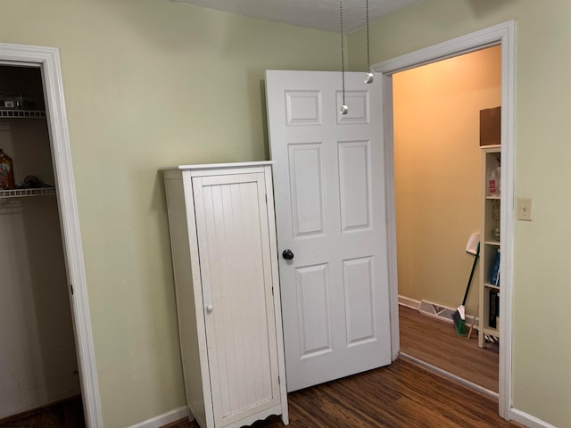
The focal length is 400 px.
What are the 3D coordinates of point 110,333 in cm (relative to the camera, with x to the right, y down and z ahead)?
(-94, 65, 217)

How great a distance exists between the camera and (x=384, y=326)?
9.27ft

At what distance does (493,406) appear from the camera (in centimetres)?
232

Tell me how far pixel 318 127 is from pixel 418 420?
1.80 m

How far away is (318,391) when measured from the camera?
8.54 ft

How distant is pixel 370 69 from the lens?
107 inches

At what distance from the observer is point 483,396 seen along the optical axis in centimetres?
243

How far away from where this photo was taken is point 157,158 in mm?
2242

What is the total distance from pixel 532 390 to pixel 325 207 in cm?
149

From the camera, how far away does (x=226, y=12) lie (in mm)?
2381

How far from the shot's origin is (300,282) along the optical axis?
2.57m

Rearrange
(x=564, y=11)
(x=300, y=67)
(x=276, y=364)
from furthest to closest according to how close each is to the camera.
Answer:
(x=300, y=67)
(x=276, y=364)
(x=564, y=11)

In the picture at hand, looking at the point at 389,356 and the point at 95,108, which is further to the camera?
the point at 389,356

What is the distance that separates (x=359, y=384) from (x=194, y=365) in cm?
113

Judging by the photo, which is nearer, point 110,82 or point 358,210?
point 110,82

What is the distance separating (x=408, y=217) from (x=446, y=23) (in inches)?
79.6

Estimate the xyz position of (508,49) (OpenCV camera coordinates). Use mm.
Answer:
(1099, -813, 1985)

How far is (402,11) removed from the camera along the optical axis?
8.09 ft

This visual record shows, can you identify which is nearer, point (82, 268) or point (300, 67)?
point (82, 268)

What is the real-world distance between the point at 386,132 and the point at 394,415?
178cm

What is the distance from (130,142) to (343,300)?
164cm

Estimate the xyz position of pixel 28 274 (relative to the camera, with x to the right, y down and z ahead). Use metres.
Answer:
(-1.62, 0.38, 2.54)

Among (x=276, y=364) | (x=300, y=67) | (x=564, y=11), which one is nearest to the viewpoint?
(x=564, y=11)
